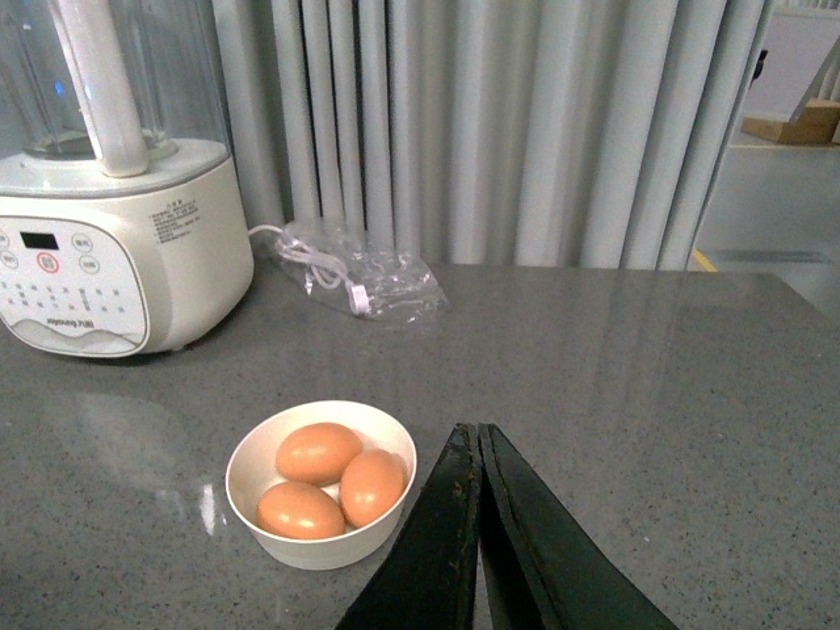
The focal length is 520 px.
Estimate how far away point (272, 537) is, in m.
0.29
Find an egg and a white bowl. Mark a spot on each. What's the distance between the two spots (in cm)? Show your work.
Egg: pixel (316, 452), depth ≈ 35.2 cm
White bowl: pixel (252, 473), depth ≈ 34.6 cm
Difference in the image plane ≈ 4.3 cm
Depth difference = 35.2 - 34.6 = 0.6 cm
Distance = sqrt(difference in the image plane^2 + depth difference^2) = sqrt(4.3^2 + 0.6^2) = 4.3 cm
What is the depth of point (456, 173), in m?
0.69
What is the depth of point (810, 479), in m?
0.38
